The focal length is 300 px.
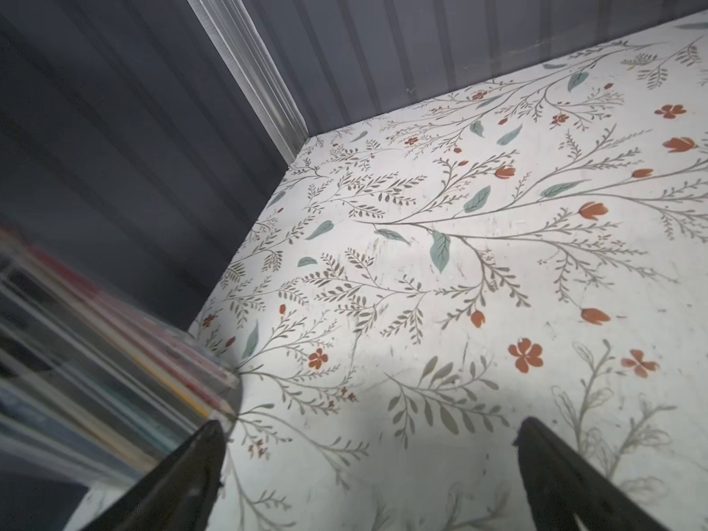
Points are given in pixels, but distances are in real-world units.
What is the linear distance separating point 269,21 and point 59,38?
0.791 ft

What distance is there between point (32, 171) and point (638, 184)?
0.463 m

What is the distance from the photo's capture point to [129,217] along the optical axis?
326 mm

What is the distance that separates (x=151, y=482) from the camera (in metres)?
0.071

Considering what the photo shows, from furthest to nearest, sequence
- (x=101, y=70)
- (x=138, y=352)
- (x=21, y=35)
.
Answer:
(x=101, y=70)
(x=21, y=35)
(x=138, y=352)

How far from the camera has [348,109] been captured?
47.7 cm

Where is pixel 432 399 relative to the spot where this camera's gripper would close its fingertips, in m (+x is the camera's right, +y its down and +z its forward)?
(0.037, 0.017, 0.062)

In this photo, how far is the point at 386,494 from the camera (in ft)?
0.461

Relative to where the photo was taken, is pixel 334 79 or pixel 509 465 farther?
pixel 334 79

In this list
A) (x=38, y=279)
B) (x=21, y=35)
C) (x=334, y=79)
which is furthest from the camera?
(x=334, y=79)

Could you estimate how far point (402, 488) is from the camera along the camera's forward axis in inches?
5.47

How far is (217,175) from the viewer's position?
0.419m

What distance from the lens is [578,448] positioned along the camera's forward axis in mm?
119

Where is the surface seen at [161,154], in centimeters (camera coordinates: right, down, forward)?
(-22.2, -12.1, 35.8)

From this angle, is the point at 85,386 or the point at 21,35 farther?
the point at 21,35

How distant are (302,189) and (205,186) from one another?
13.3 centimetres

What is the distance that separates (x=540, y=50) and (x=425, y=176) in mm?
237

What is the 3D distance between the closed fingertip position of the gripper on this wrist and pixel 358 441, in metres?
0.077

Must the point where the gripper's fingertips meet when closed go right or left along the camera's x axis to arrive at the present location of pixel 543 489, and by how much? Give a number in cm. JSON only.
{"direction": "right", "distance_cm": 4.7}

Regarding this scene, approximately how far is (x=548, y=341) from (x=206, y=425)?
156 mm

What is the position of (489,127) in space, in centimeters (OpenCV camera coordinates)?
(13.5, -12.9, 28.9)

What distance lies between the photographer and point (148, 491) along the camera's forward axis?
69 mm

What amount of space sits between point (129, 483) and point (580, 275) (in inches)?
10.78

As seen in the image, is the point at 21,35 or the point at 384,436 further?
the point at 21,35

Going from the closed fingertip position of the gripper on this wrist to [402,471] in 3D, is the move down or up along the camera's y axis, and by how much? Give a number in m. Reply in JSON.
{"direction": "down", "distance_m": 0.043}

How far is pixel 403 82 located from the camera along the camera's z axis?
422 mm

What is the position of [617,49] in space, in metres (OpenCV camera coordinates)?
(0.260, -0.199, 0.277)
